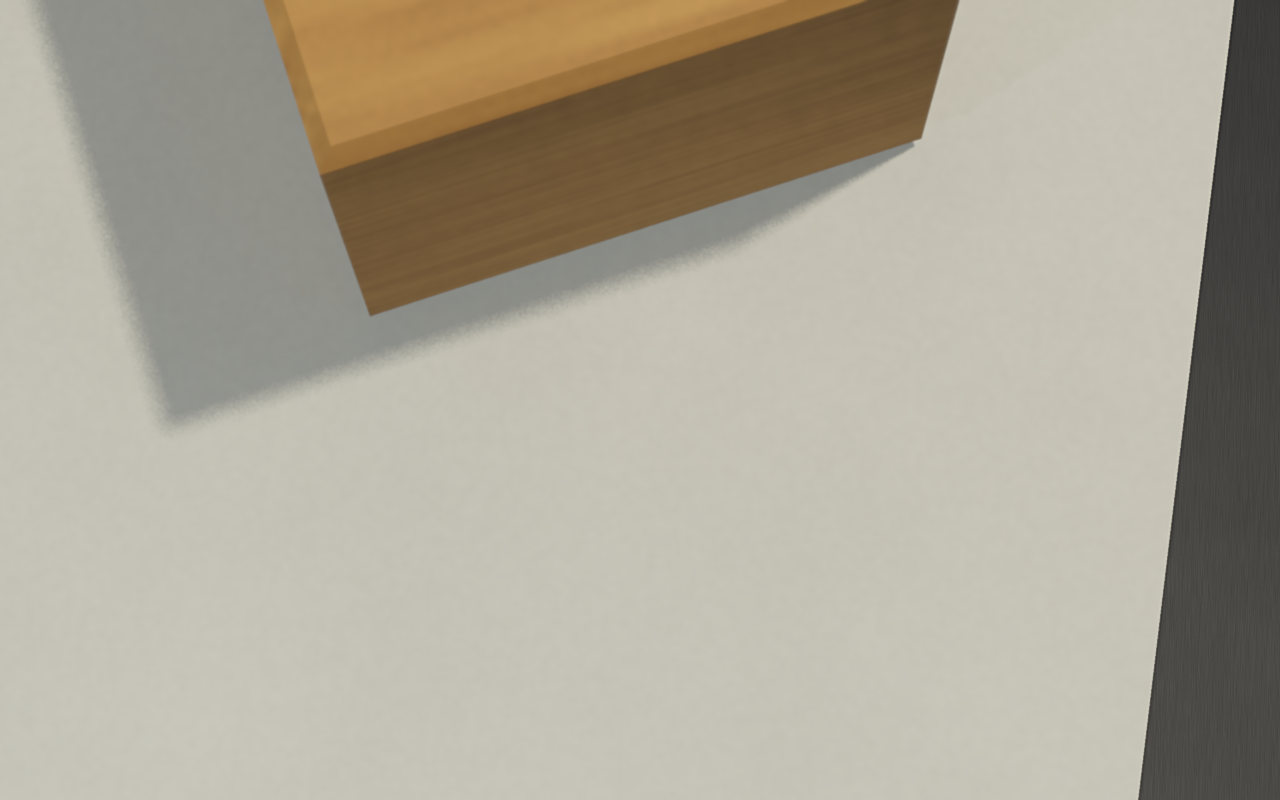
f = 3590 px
**Question:** Camera distance of the surface at 317,493 in inches? No need to be exact. Spell it out.
**Answer:** ten inches

**Question:** Estimate the true distance between the surface at 763,190 and the surface at 1168,625. Measure in inches. No need to be exact. Spell it out.
**Answer:** fifty inches

**Question:** Check whether the distance from the camera to the surface at 253,143 exceeds 6 inches. Answer yes or no.
**Answer:** yes

**Question:** Camera-wise, the surface at 797,301 or the surface at 1168,625, which is closer?
**Answer:** the surface at 797,301

**Question:** How far does the camera sit from the surface at 171,53 in inches? No need to be exact. Spell it out.
**Answer:** ten inches

**Question:** Quick one: depth of the surface at 763,190 in inches? No need to be exact. Spell it out.
**Answer:** ten inches

**Question:** how far away is the surface at 549,325 from the camera in this shot
Measure in inches. No need to be exact. Spell it out.
**Answer:** ten inches

**Question:** Can you measure the surface at 253,143 to the surface at 549,325 in inches? No need to be exact. Spell it out.
**Answer:** one inch

